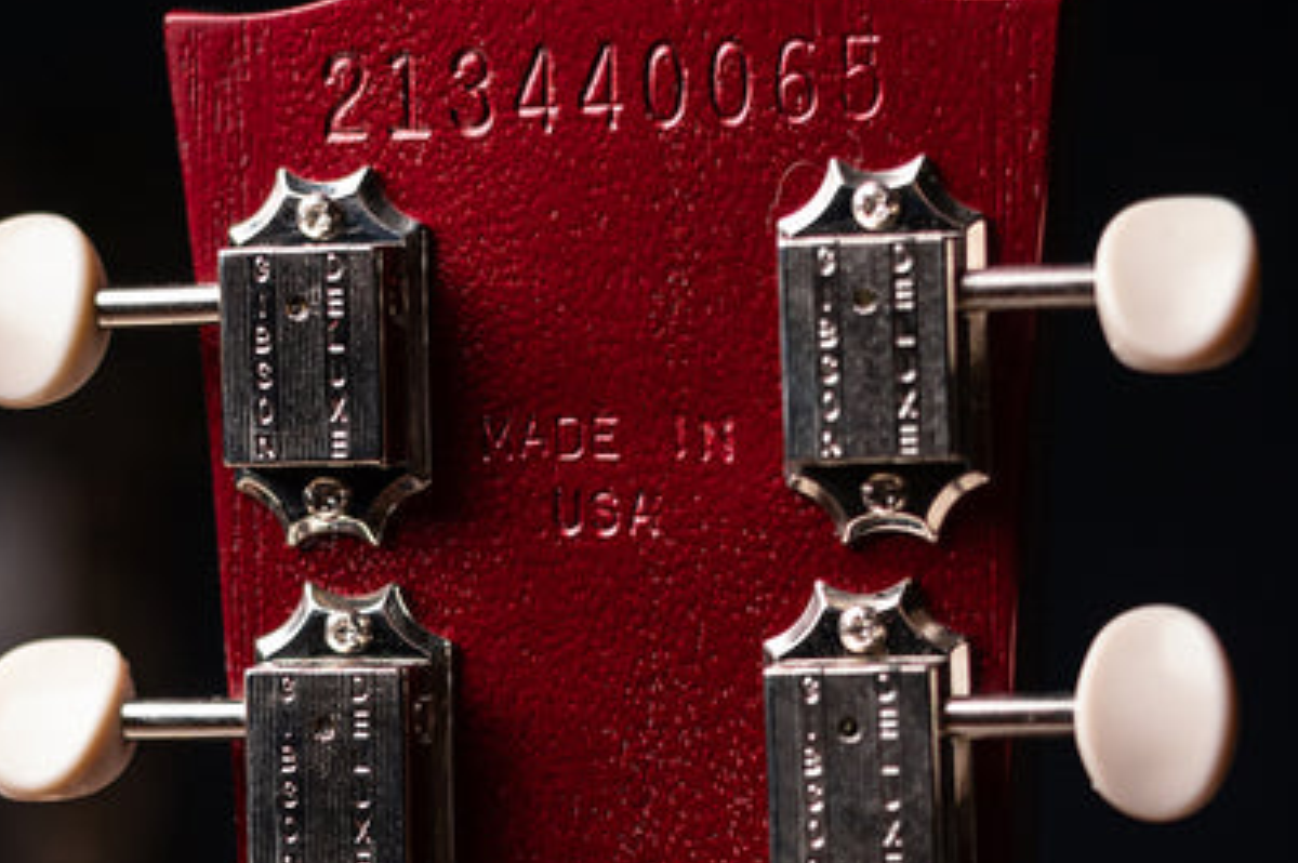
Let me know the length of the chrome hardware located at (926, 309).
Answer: 43 mm
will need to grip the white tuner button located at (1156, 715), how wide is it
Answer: 14 mm
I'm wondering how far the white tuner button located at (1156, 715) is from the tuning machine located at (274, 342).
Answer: 88 mm
